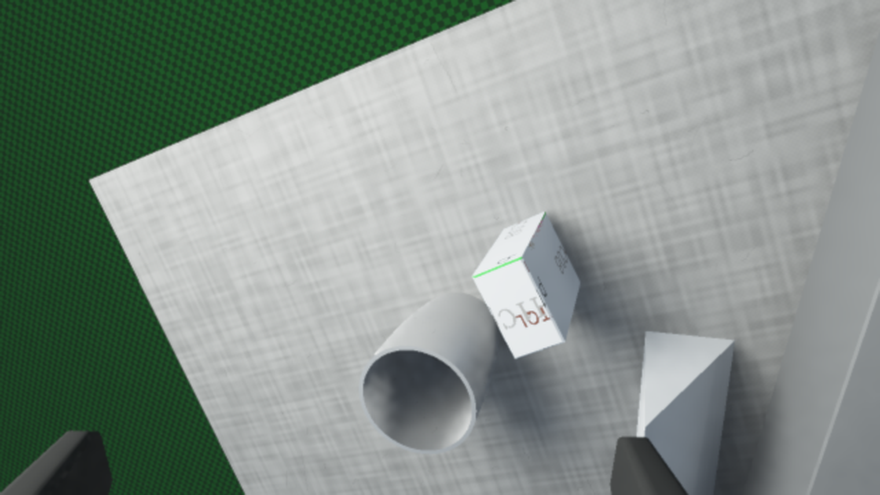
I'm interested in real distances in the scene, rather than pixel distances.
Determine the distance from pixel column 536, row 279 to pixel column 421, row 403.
9.3 cm
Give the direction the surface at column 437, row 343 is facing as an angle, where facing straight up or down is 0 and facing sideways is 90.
90 deg
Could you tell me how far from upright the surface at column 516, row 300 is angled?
90 deg
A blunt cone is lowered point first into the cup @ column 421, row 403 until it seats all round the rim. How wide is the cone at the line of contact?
4.6 cm
